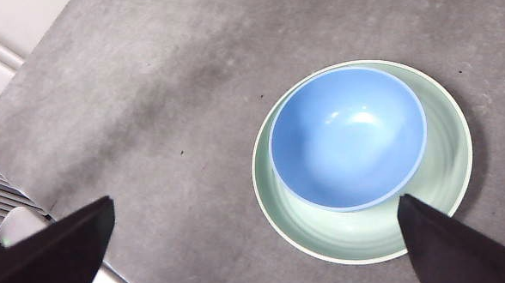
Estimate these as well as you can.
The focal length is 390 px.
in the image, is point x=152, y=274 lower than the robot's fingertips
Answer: yes
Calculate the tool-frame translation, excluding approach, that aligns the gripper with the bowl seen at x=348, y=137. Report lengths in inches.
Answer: 3.6 inches right, 3.5 inches down
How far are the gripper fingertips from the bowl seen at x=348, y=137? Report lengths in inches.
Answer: approximately 11.0 inches
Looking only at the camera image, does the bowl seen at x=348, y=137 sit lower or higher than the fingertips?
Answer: higher
